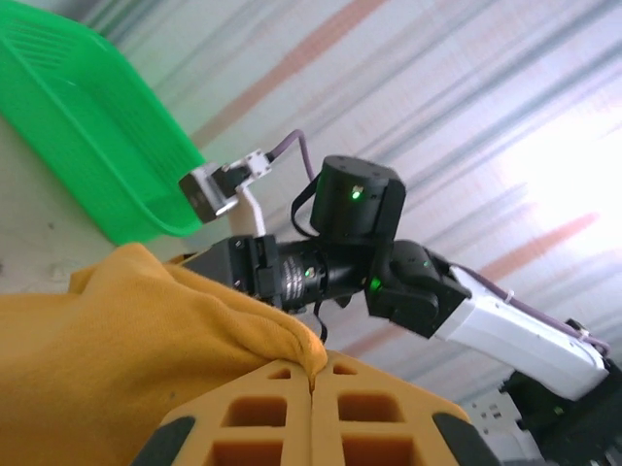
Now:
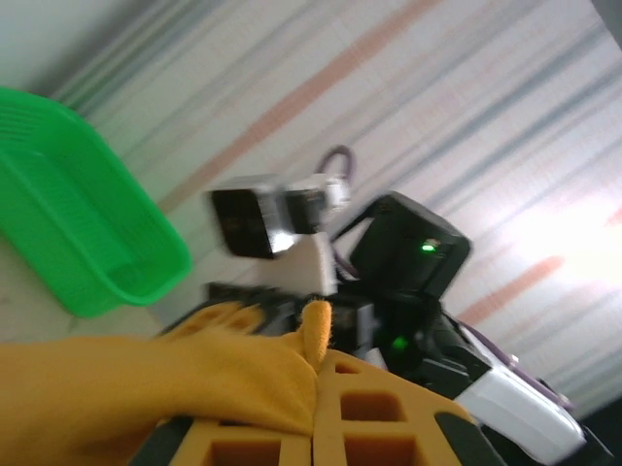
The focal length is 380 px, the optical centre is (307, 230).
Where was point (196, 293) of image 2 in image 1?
[230, 229]
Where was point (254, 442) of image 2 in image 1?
on the gripper
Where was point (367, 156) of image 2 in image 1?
[412, 89]
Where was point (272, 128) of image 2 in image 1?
[310, 57]
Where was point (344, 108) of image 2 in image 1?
[389, 34]
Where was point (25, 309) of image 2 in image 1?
[71, 235]
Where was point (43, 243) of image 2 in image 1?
[83, 171]
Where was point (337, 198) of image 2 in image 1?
moved
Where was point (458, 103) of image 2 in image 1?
[518, 27]
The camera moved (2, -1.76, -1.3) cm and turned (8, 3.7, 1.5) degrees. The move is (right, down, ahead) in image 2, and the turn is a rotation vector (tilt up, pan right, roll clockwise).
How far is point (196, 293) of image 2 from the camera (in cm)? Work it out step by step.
Match in image 1: (230, 229)
Lens distortion: small
Without the rotation = (230, 229) rotated by (-8, -3.7, -1.5) degrees = (204, 285)
Parallax in x = 204 - 196 = 8 px, too small to triangulate
Depth: about 74.5 cm
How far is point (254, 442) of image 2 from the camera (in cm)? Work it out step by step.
Match in image 1: it moves with the camera, so can't triangulate
Depth: about 5.9 cm
